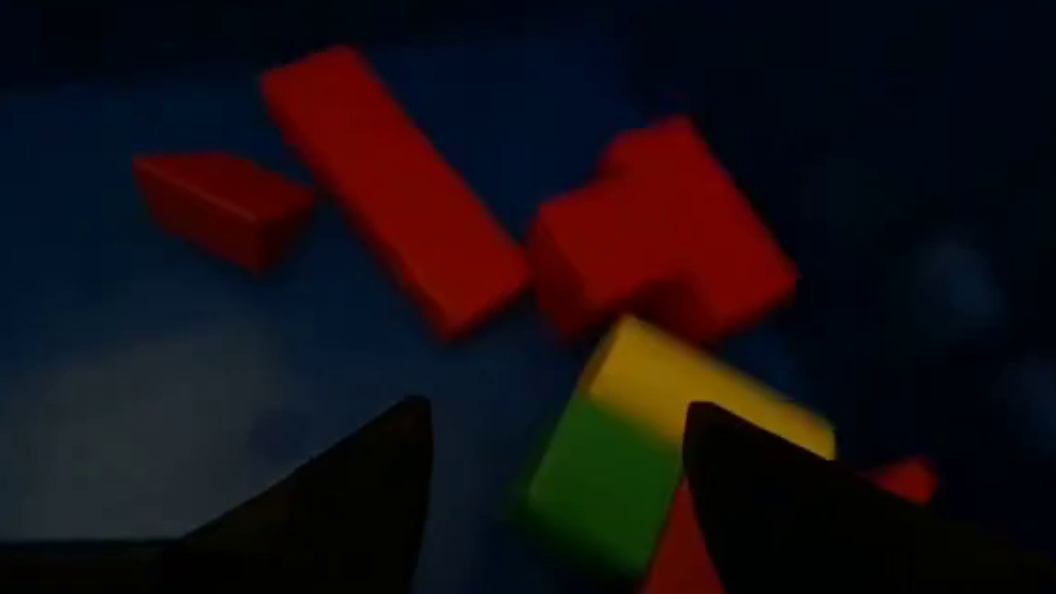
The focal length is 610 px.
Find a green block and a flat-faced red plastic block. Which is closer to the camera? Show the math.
Green block: at (610, 470), depth: about 12.9 cm
Flat-faced red plastic block: at (449, 253), depth: about 15.9 cm
Depths: 12.9 < 15.9
Answer: green block
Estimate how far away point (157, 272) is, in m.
0.153
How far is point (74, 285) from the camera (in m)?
0.146
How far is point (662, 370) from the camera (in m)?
0.138
